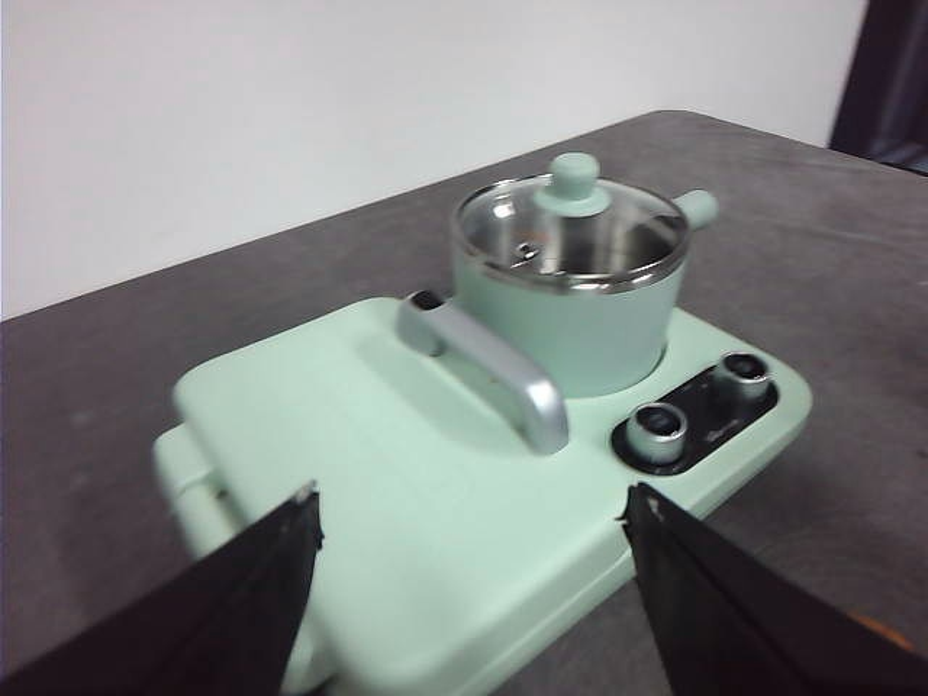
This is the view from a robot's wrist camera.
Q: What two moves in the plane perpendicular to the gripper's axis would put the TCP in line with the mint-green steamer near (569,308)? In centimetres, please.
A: Right by 5.5 centimetres, down by 4.3 centimetres
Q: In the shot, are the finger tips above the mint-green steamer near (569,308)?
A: No
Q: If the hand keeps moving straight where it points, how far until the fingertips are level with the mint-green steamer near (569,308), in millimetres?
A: 268 millimetres
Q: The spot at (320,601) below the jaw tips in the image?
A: Yes
